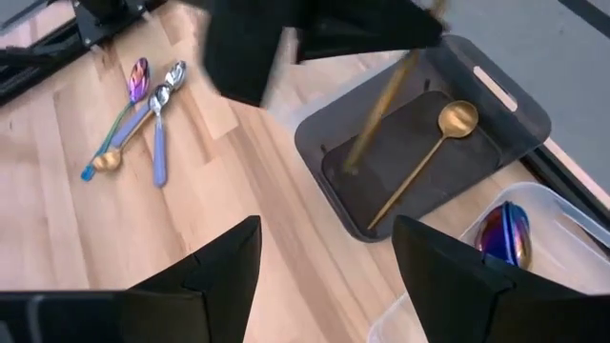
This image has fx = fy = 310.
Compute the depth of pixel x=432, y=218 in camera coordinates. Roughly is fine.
34 cm.
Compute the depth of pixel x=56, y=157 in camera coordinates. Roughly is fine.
49 cm.
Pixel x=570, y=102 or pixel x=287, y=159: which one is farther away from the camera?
Pixel x=570, y=102.
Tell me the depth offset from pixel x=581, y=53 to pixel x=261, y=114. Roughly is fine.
-79 cm.
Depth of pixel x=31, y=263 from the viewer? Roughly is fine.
44 cm.
